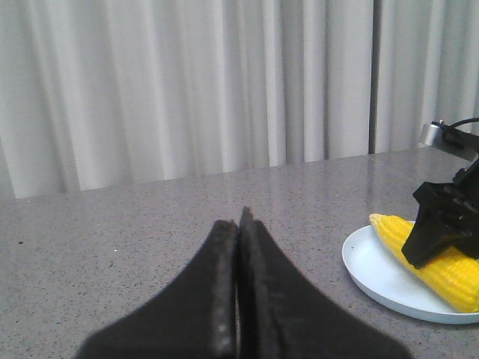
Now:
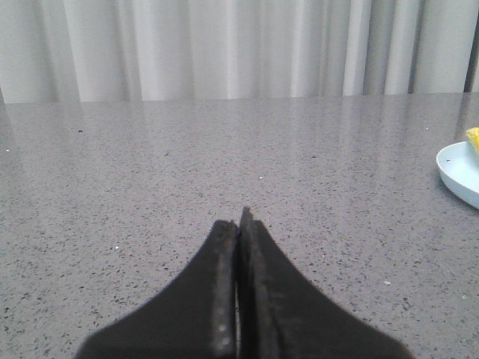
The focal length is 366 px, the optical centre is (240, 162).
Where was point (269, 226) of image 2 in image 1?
hidden
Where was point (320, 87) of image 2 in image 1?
[249, 160]
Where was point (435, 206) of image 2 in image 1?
[346, 300]
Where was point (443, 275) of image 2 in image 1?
out of view
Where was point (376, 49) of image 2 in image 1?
[292, 124]
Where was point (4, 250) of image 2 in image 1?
out of view
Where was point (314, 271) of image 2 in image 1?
out of view
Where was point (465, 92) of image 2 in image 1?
[370, 153]
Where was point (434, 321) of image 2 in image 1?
out of view
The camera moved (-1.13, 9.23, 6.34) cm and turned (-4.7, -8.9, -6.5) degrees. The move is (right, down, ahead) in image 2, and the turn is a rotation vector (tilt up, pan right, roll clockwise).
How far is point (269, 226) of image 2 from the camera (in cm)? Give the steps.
In image 1: hidden, so can't triangulate
Estimated depth ≈ 29.9 cm
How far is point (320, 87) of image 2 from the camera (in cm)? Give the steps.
In image 1: (249, 160)
Lens distortion: small
With the camera's turn undone = (249, 160) rotated by (4.7, 8.9, 6.5) degrees = (309, 134)
Shift in y = 134 - 87 = 47 px
Pixels from centre = 134 - 162 = -28 px
Depth = (focal length * move down - pixels from centre * move ahead) / shift = (366 * 9.23 - (-28) * 6.34) / 47 = (3378.18 - (-177.52)) / 47 = 3555.7 / 47 = 75.7 cm
